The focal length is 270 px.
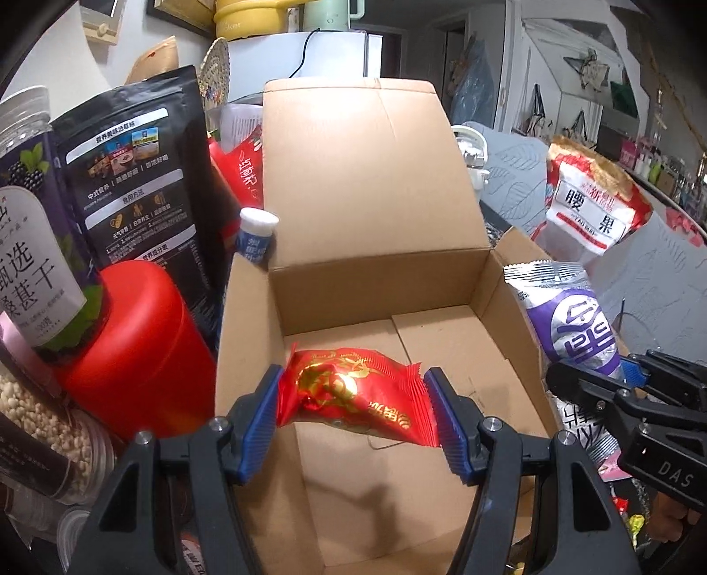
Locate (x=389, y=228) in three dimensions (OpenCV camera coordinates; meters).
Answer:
(0.034, -0.066, 0.248)

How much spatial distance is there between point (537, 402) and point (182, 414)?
30.4 centimetres

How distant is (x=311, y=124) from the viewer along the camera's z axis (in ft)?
0.81

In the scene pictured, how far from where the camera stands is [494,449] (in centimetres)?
6.2

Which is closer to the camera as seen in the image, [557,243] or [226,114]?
[557,243]

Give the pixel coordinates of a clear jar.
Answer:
(35,220)

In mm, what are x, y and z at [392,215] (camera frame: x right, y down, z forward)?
(38, -80, 250)

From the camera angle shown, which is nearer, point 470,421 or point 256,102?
point 470,421

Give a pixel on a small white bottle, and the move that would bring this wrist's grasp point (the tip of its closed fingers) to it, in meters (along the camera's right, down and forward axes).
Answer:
[259, 234], offset (-0.074, -0.086, 0.072)

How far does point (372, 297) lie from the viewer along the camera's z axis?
0.27 metres

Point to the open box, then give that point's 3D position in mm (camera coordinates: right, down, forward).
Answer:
(442, 349), at (95, 53, 275)

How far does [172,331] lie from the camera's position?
4.65 inches

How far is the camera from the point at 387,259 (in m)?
0.25

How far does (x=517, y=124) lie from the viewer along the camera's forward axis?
1.34m

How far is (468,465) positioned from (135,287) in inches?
6.56

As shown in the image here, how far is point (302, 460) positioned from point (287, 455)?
0.166ft

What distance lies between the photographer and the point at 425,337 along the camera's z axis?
0.28 m

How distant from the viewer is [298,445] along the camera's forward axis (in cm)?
19.9

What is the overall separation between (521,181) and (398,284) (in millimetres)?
550

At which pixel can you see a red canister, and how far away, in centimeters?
(136, 349), 9.5 centimeters

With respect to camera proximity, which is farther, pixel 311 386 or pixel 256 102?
pixel 256 102

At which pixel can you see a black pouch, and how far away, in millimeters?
[136,176], 134 millimeters

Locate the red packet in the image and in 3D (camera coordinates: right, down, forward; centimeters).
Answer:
(360, 393), at (0.3, 3.4, 9.4)
